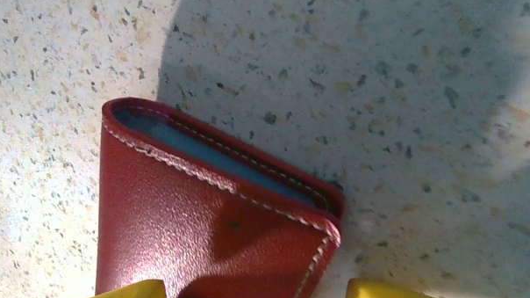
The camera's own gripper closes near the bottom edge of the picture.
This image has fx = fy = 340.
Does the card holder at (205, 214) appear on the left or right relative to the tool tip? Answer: left
